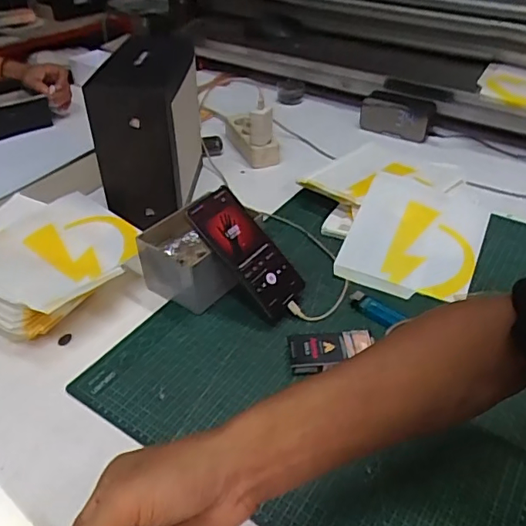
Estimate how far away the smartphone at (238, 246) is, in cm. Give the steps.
Edges: (195, 201), (287, 311)
Real size parallel to the image plane ≈ 17.6 cm
Apparent size = √((287 − 195)² + (311 − 201)²) = 143 px
Focal length ≈ 500 px
Depth = focal length × real size ÷ apparent size = 500 × 17.6 ÷ 143 = 61.5 cm
